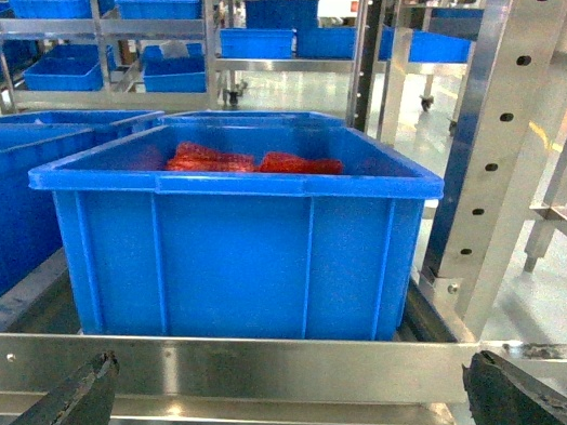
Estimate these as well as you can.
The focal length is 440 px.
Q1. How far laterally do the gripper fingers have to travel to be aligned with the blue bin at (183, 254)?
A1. left by 7.2 centimeters

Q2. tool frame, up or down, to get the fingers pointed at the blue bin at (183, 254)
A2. down

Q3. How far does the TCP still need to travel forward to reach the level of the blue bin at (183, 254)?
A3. approximately 26.6 centimeters

